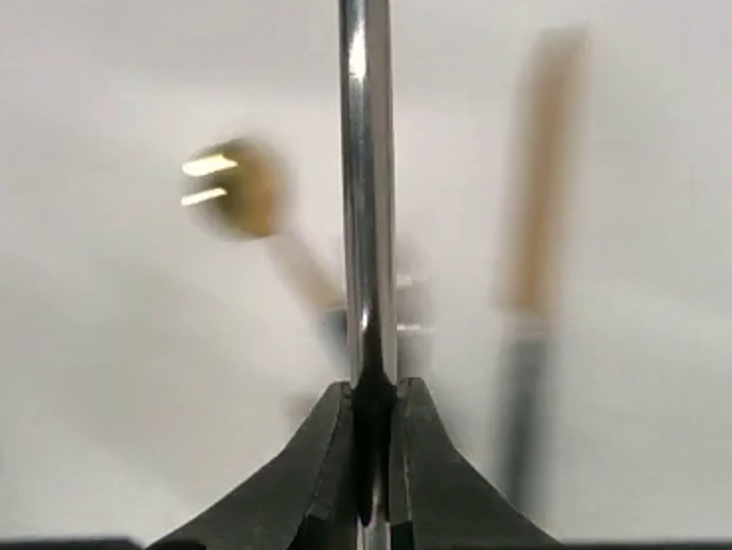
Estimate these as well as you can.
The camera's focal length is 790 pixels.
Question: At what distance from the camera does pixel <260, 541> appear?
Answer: 76 millimetres

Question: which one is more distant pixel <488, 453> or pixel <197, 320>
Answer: Pixel <197, 320>

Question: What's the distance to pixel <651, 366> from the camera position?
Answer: 259 millimetres

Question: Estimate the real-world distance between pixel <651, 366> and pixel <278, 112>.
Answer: 197 millimetres

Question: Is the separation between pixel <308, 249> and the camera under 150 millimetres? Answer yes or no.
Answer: No

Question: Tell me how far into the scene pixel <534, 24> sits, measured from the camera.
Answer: 292 millimetres

